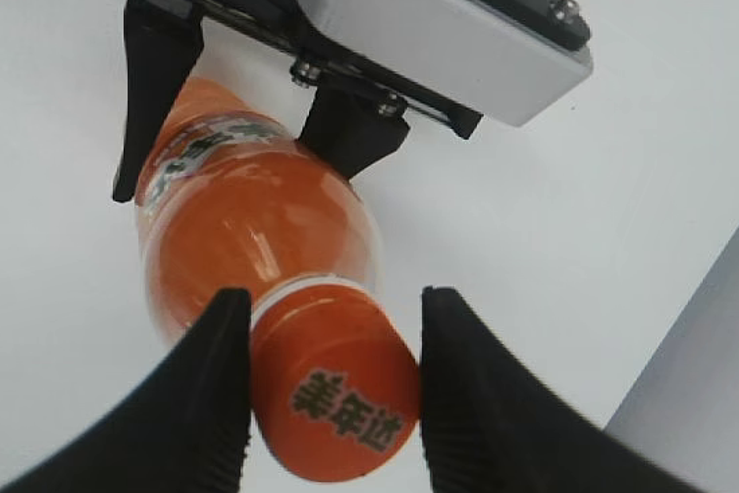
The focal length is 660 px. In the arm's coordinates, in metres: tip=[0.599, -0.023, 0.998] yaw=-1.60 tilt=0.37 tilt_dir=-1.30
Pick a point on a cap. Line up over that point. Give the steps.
Cap: at (336, 399)
Spot straight below the gripper: (339, 343)
Error right in the image ~ -0.006 m
Error up in the image ~ 0.000 m
Image right, in the arm's axes = (cos(yaw), sin(yaw)) = (cos(-1.60), sin(-1.60)) = (-0.029, -1.000)
Image up, in the arm's axes = (-sin(yaw), cos(yaw)) = (1.000, -0.029)
Move = error right * image right + error up * image up = -0.006 * (-0.029, -1.000) + 0.000 * (1.000, -0.029) = (0.000, 0.006) m
New position = tip + move = (0.599, -0.023) + (0.000, 0.006) = (0.599, -0.017) m
Length of the move = sqrt(0.000**2 + 0.006**2) = 0.006 m
Lined up already (within 0.02 m)? 0.006 < 0.02, so yes
